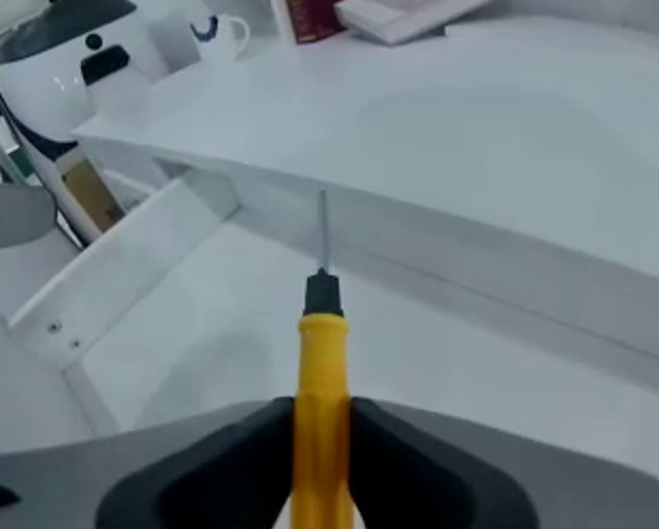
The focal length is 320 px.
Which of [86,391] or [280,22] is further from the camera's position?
[280,22]

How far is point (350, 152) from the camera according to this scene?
0.663 feet

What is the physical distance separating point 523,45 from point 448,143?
0.282m

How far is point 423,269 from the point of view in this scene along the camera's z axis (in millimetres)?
287

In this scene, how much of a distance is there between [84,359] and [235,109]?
31.5cm

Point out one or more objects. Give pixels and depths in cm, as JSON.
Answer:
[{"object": "open drawer", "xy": [167, 359], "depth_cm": 27.9}, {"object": "yellow screwdriver", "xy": [320, 517], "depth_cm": 9.3}]

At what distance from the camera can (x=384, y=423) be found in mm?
90

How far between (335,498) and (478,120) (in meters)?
0.234

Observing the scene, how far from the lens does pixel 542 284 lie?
0.216 m

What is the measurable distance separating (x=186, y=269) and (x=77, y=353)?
0.500 feet

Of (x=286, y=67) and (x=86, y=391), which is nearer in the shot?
(x=86, y=391)

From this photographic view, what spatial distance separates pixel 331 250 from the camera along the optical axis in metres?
0.332

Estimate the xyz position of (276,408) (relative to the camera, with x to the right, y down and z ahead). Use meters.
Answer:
(-0.017, 0.047, 0.101)

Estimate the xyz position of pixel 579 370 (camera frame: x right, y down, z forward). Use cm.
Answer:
(18.6, 8.2, 20.4)

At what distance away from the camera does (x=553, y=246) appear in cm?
12.6

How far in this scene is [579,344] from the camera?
0.706ft

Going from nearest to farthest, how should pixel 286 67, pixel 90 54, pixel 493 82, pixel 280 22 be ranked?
1. pixel 493 82
2. pixel 286 67
3. pixel 280 22
4. pixel 90 54

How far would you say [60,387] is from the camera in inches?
10.01
